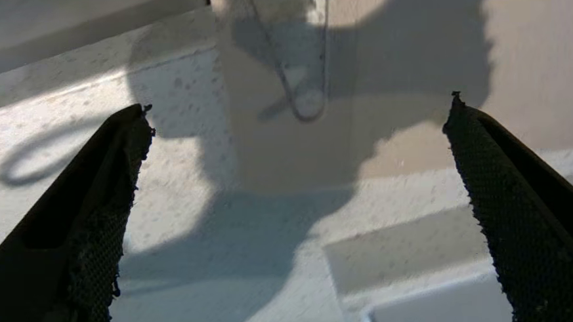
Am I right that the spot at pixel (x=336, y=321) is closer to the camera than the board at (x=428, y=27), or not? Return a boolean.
False

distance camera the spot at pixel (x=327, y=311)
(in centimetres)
35.9 centimetres.

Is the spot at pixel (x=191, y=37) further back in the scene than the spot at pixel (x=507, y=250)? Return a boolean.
True

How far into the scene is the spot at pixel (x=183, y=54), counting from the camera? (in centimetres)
18.3 centimetres.

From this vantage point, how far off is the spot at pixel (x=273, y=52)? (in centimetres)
18.6 centimetres.

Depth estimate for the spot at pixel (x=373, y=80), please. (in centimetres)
20.1 centimetres.

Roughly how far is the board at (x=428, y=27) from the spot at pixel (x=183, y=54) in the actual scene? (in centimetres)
10.7 centimetres.

